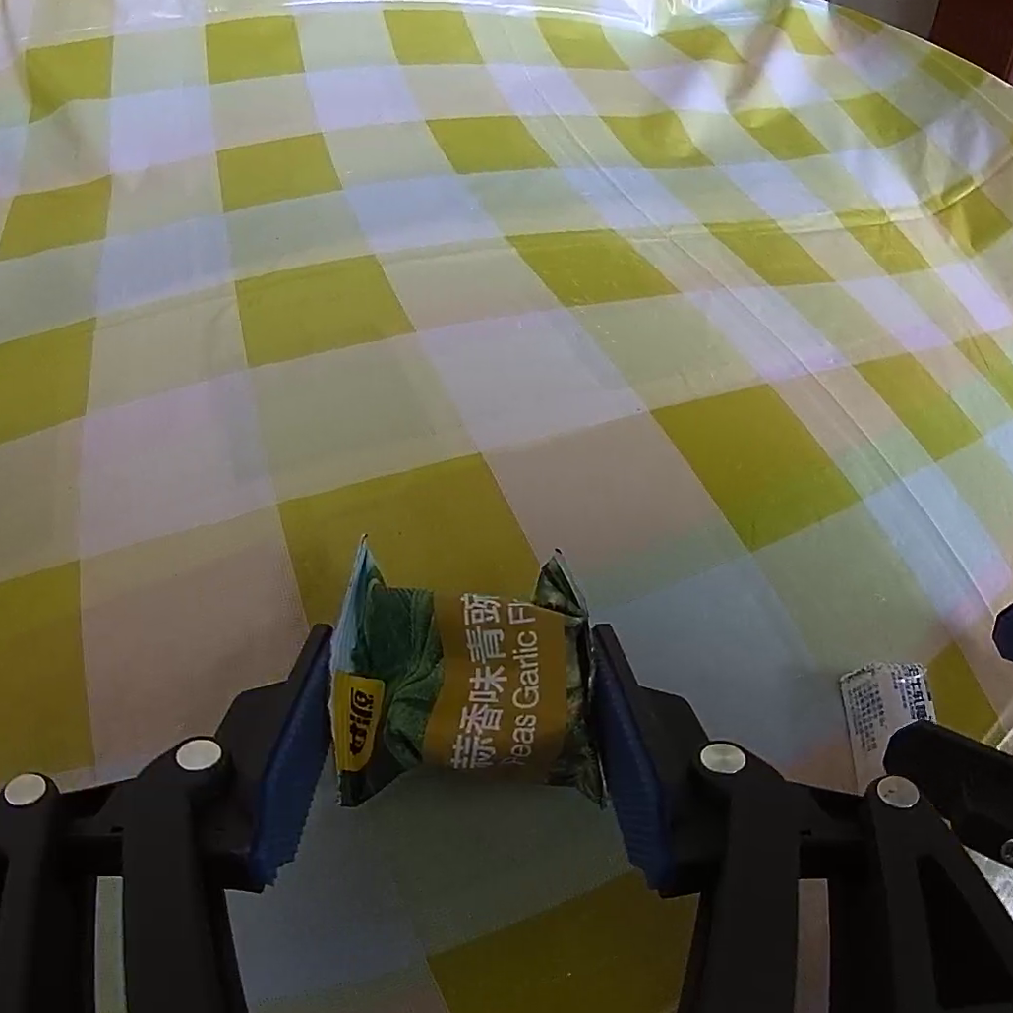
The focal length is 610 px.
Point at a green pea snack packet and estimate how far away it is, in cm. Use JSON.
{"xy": [465, 687], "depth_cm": 10.3}
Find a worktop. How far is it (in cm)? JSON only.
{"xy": [362, 280], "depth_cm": 21.4}
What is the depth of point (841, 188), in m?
0.309
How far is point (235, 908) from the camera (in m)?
0.092
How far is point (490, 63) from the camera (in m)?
0.312
